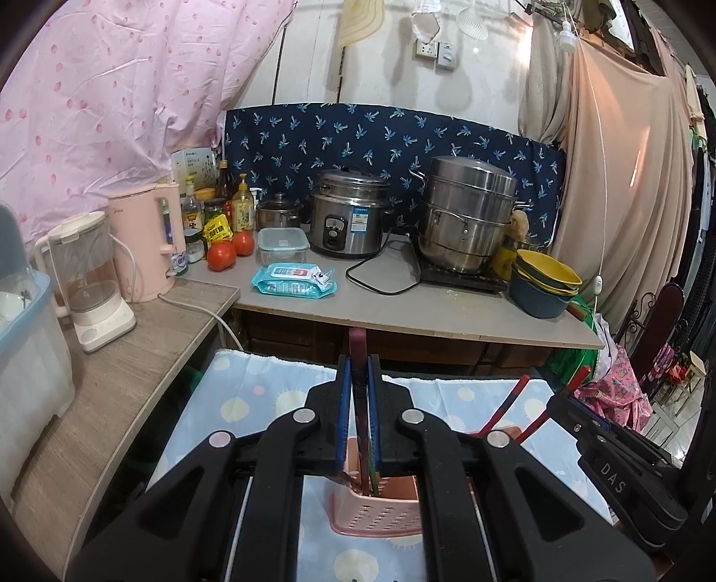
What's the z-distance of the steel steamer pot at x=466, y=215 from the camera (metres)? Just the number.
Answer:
0.684
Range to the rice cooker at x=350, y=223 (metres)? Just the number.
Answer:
0.789
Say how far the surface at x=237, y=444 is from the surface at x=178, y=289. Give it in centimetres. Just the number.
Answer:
61.3
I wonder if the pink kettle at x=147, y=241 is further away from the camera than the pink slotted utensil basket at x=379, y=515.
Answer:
Yes.
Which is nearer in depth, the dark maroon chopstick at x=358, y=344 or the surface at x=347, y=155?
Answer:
dark maroon chopstick at x=358, y=344
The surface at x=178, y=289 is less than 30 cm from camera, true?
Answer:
No.
